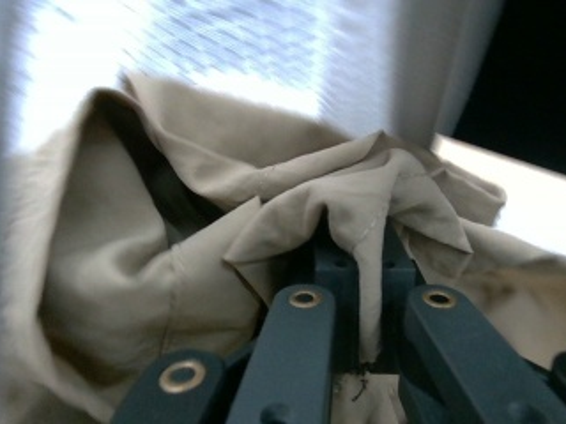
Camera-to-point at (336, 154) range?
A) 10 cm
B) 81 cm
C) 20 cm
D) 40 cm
A
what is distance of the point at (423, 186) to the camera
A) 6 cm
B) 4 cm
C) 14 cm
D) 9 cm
D
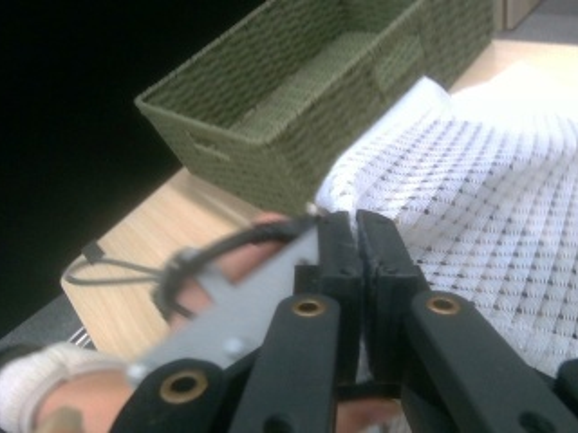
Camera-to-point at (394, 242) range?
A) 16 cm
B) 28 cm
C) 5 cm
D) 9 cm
D
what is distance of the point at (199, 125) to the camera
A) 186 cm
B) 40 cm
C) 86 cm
B
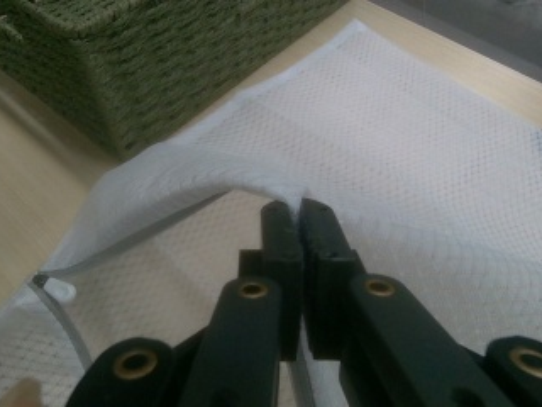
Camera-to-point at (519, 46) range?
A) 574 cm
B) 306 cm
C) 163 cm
C
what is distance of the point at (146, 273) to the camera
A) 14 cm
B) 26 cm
B
